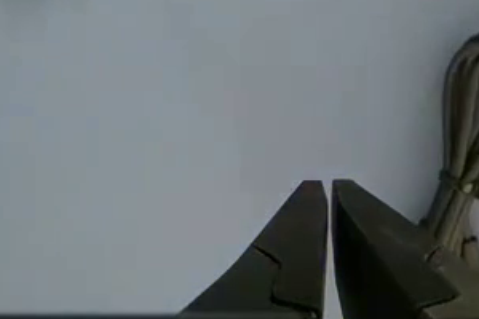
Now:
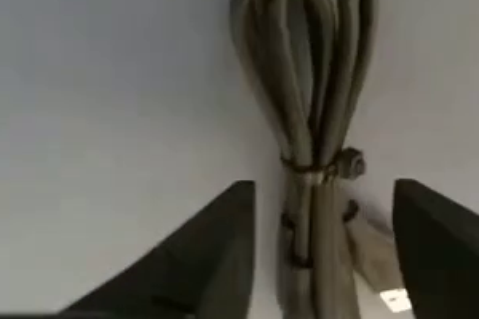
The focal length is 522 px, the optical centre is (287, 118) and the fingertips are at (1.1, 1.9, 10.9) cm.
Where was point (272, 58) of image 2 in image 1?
[461, 99]
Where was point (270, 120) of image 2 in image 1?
[448, 142]
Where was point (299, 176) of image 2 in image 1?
[450, 180]
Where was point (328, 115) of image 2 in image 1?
out of view
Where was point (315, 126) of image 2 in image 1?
[472, 153]
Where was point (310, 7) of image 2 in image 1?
out of view
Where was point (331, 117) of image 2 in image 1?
out of view
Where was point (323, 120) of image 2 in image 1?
out of view
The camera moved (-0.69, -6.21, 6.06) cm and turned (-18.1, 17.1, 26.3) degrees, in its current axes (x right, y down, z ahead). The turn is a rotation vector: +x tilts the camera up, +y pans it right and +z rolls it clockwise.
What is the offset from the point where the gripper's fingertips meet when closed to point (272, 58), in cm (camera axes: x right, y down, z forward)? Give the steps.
Match in image 1: (461, 99)
Lens distortion: small
Without the rotation = (461, 99) rotated by (18.1, -17.1, -26.3) degrees = (245, -108)
Disparity in y = -108 − 58 = -166 px
Pixels from centre = -108 − 118 = -226 px
Depth = (focal length × move down − pixels from centre × move ahead) ÷ disparity = (522 × (-6.21) − (-226) × 6.06) ÷ (-166) = (-3241.62 − (-1369.56)) ÷ (-166) = -1872.06 ÷ (-166) = 11.3 cm
Right of the camera = (x − centre x) × depth ÷ focal length = (272 − 287) × 11.3 ÷ 522 = -0.3 cm
Down from the camera = (y − centre y) × depth ÷ focal length = (58 − 118) × 11.3 ÷ 522 = -1.3 cm
Offset = (right, down, depth) − fingertips = (-0.3, -1.3, 11.3) − (1.1, 1.9, 10.9) = (-1.4, -3.2, 0.4) cm
If I closed now, would that point be between the fingertips? no
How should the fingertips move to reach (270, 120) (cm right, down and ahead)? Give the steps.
Match in image 1: (448, 142)
Lens distortion: small
Without the rotation = (448, 142) rotated by (18.1, -17.1, -26.3) degrees = (251, -59)
Disparity in y = -59 − 120 = -179 px
Pixels from centre = -59 − 118 = -177 px
Depth = (focal length × move down − pixels from centre × move ahead) ÷ disparity = (522 × (-6.21) − (-177) × 6.06) ÷ (-179) = (-3241.62 − (-1072.62)) ÷ (-179) = -2169 ÷ (-179) = 12.1 cm
Right of the camera = (x − centre x) × depth ÷ focal length = (270 − 287) × 12.1 ÷ 522 = -0.4 cm
Down from the camera = (y − centre y) × depth ÷ focal length = (120 − 118) × 12.1 ÷ 522 = 0.0 cm
Offset = (right, down, depth) − fingertips = (-0.4, 0.0, 12.1) − (1.1, 1.9, 10.9) = (-1.5, -1.9, 1.2) cm
If I closed now, would that point be between the fingertips? no
